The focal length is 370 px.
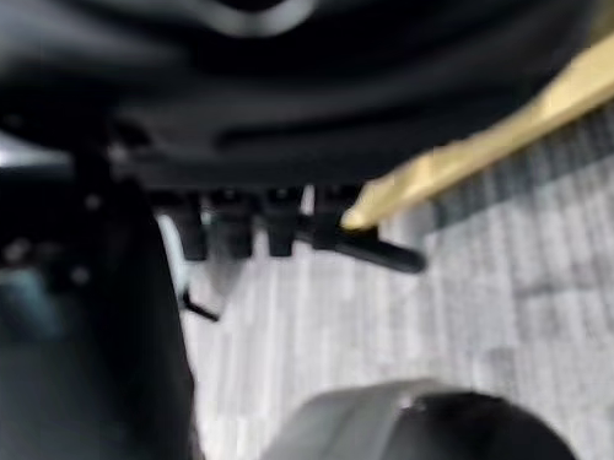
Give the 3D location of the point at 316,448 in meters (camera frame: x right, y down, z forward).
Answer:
(0.003, 0.081, 0.132)

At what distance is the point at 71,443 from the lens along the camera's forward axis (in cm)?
5.7

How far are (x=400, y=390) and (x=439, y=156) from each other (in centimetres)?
27.6

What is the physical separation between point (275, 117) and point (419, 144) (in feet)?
0.08

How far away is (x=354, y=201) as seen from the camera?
0.11 m

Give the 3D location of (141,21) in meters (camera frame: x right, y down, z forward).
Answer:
(-0.019, -0.024, 0.043)

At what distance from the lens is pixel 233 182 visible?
0.07 metres

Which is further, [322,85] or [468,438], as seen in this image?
[468,438]

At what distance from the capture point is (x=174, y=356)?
0.07 m

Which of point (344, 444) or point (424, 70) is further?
point (344, 444)

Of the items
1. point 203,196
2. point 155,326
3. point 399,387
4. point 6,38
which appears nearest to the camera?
point 6,38

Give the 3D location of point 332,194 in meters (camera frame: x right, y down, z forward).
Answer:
(0.007, -0.010, 0.103)

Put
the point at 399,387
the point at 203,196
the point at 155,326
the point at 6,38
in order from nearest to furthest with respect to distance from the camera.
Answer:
the point at 6,38, the point at 155,326, the point at 203,196, the point at 399,387

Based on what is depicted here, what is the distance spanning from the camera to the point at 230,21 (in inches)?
1.75

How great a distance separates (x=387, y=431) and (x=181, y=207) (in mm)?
97

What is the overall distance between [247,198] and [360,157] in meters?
0.04

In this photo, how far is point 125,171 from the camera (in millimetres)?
62

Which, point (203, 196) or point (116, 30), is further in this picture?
point (203, 196)

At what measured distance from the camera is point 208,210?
10.7cm

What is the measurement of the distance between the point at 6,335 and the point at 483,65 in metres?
0.07

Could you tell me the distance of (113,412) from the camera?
59 mm

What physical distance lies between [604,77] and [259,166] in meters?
0.28

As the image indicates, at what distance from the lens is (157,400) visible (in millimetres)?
67
